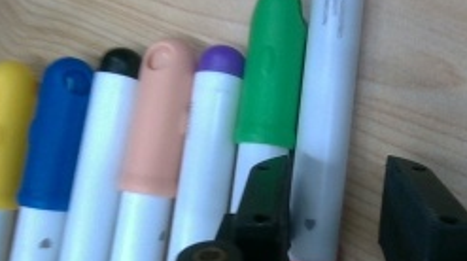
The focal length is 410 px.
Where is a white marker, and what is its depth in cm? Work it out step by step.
Location: (150, 169)
Edge pixels: (122, 179), (176, 188)
Apparent span = sqrt((176 - 122)^2 + (188 - 179)^2) = 55 px
True span ≈ 1.6 cm
Depth = focal length * true span / apparent span = 410 * 1.6 / 55 = 11.9 cm
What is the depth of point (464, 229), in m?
0.069
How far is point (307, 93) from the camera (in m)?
0.113
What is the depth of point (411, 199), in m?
0.079
